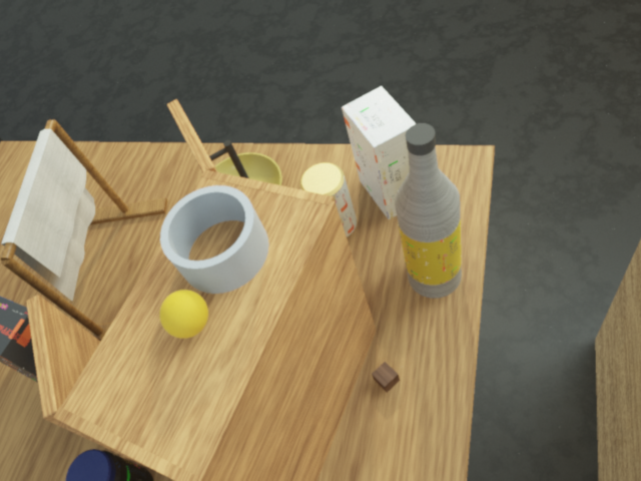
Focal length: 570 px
1. Check the photo: how much farther is the spot at 336,416 than the spot at 234,371 in centimeters? Just the number.
24.7
2. Check the photo: how much farther is the block located at 386,377 than the ball located at 183,314 in centimeters? Just the number.
27.0
3. Check the photo: how much farther is the spot at 97,222 than the bottle located at 429,218 in centimeters? Just the number.
37.6
4. Check the photo: how much farther is the spot at 393,96 than the spot at 524,445 in centimeters? Just the number.
71.4
5. Check the photo: how much farther is the spot at 449,381 than the spot at 41,362 in centimeters? Just the number.
22.5
6. Tell me the distance between the spot at 393,96 and the bottle located at 429,218. (in centimeters) Just the number.
152.1
7. Could you tell me how far apart the ball located at 183,314 and the block located at 386,377 really are in centimeters? Just the number.
35.7
